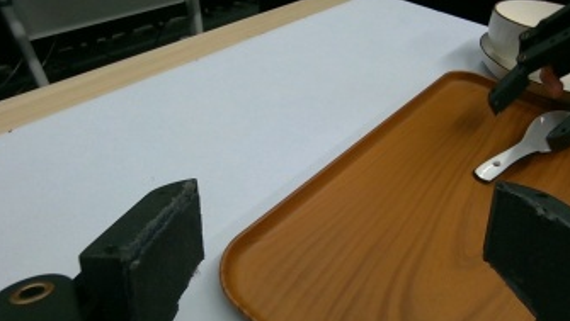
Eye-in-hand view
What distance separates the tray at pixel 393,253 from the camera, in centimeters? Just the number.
24.2
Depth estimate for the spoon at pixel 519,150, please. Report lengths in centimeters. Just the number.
30.9
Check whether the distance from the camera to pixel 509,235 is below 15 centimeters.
Yes.
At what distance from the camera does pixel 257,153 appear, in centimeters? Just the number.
32.4
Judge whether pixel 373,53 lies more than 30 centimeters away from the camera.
Yes.
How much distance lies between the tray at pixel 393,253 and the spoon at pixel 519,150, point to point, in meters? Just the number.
0.165
